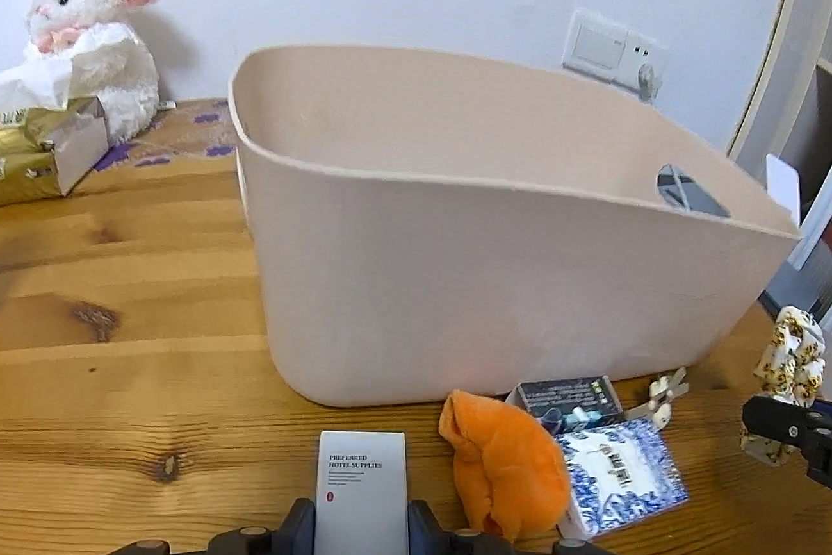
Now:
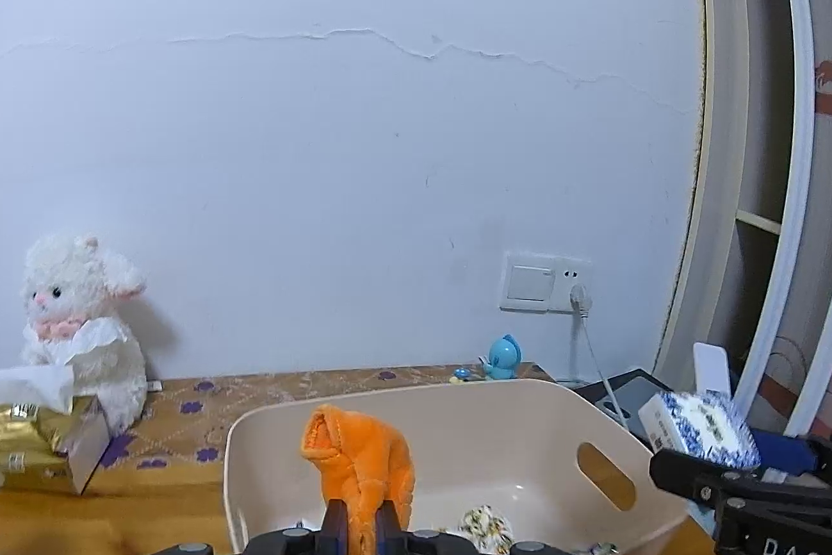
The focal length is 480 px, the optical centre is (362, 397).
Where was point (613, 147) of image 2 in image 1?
out of view
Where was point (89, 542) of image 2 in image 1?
[65, 236]
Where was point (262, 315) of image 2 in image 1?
[297, 32]
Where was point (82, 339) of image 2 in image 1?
[87, 40]
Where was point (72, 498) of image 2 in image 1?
[55, 201]
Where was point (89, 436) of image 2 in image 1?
[83, 137]
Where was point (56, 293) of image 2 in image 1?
[62, 1]
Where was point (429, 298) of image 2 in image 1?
[486, 36]
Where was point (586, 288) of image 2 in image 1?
[657, 69]
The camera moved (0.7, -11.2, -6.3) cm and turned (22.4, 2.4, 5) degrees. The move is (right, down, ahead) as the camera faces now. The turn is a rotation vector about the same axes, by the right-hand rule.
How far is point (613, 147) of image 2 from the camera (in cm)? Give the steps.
Same point in image 1: out of view, so can't triangulate
Depth by eye: about 60.6 cm
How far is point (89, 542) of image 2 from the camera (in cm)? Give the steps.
Same point in image 1: (65, 236)
Lens distortion: too large to triangulate
Depth by eye: about 36.5 cm
